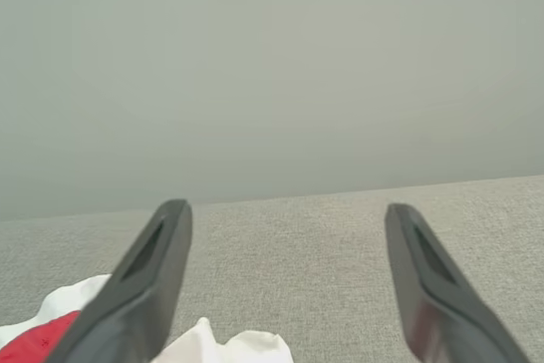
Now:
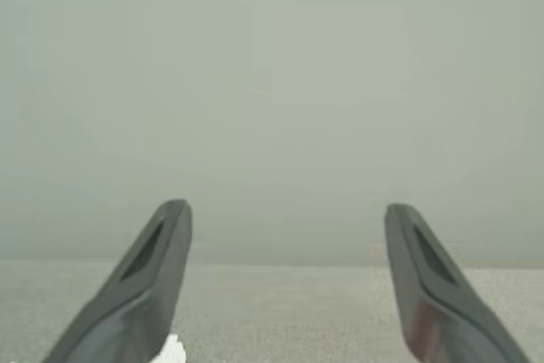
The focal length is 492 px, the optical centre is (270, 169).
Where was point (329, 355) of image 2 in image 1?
[290, 277]
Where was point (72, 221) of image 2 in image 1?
[30, 183]
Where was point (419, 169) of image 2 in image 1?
[380, 91]
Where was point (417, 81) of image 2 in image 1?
out of view
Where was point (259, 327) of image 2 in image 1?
[219, 259]
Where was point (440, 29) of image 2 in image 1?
out of view
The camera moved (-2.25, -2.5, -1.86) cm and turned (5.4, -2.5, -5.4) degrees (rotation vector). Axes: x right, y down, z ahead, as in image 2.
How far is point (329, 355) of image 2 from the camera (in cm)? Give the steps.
In image 1: (290, 277)
Lens distortion: small
Corrected for the turn = (290, 277) rotated by (-5.4, 2.5, 5.4) degrees = (300, 330)
Shift in x = 300 - 329 = -29 px
Pixels from centre = 300 - 270 = 30 px
Depth = (focal length · move right - pixels from centre · move ahead) / shift = (492 · (-2.25) - 30 · (-1.86)) / (-29) = (-1107 - (-55.8)) / (-29) = -1051.2 / (-29) = 36.2 cm
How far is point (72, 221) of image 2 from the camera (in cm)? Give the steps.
In image 1: (30, 183)
Lens distortion: small
Corrected for the turn = (30, 183) rotated by (-5.4, 2.5, 5.4) degrees = (53, 207)
Shift in x = 53 - 72 = -19 px
Pixels from centre = 53 - 270 = -217 px
Depth = (focal length · move right - pixels from centre · move ahead) / shift = (492 · (-2.25) - (-217) · (-1.86)) / (-19) = (-1107 - 403.62) / (-19) = -1510.62 / (-19) = 79.5 cm
